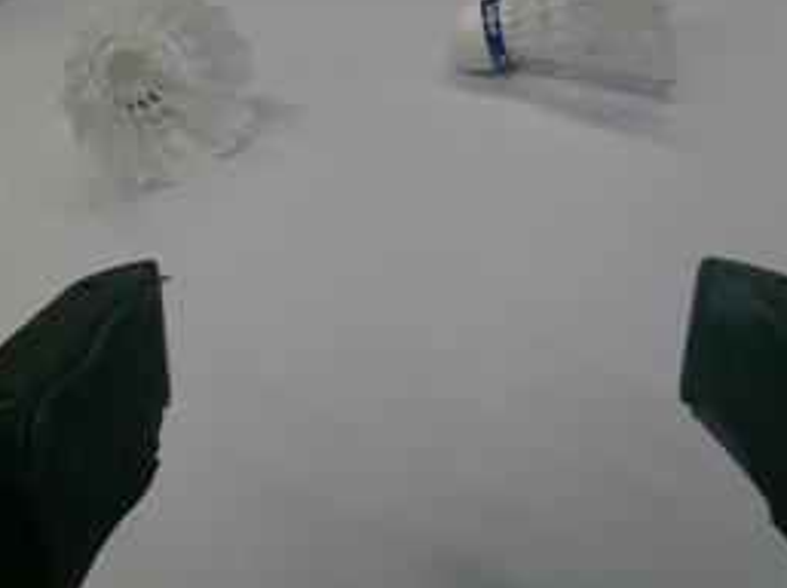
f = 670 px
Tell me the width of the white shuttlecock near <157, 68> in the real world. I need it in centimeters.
6.4 cm
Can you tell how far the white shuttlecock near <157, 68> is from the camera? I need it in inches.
8.5 in
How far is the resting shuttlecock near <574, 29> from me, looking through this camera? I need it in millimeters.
227 mm
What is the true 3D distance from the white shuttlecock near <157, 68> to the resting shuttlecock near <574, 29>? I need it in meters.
0.141 m
